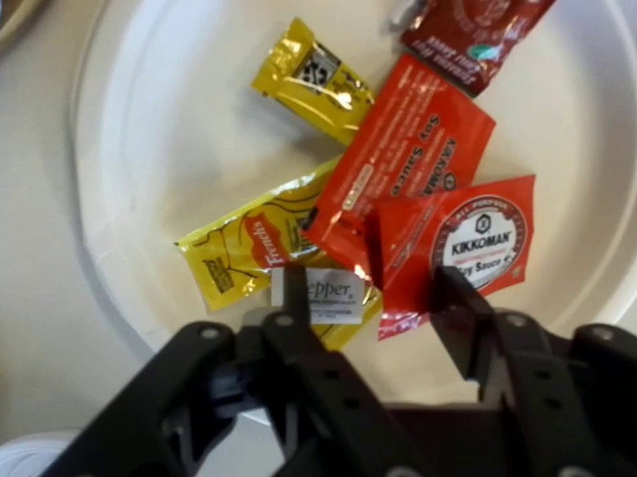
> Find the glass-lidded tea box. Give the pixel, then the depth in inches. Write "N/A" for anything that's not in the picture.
N/A
> From where this photo was taken, how far away is the orange sachet seen at (468, 228), in inches? A rough figure will do. Write "N/A" for anything that's not in the picture.
around 7 inches
